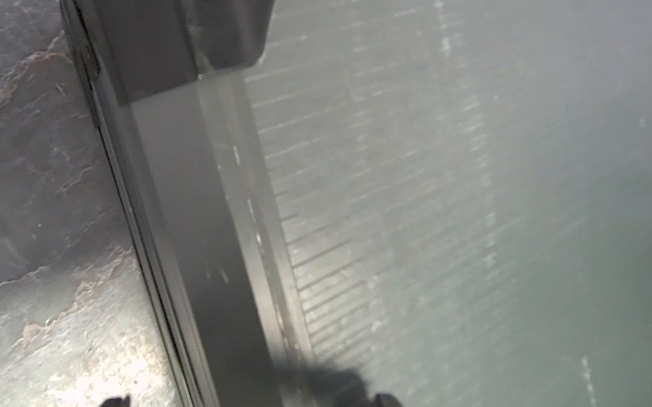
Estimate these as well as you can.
What is the distance between the camera and the point at (x=1, y=264)? I need it in centimetres.
Approximately 13.2 centimeters.
How much distance separates the camera from the point at (x=191, y=168)? I need it in centimetres.
Approximately 7.3 centimeters.
I'd like the distance from the camera to the point at (x=528, y=283). I need it in centimetres.
Approximately 12.9 centimeters.
distance the point at (x=528, y=283) and the point at (x=191, y=168)
I need it in centimetres.
Approximately 10.0 centimeters.
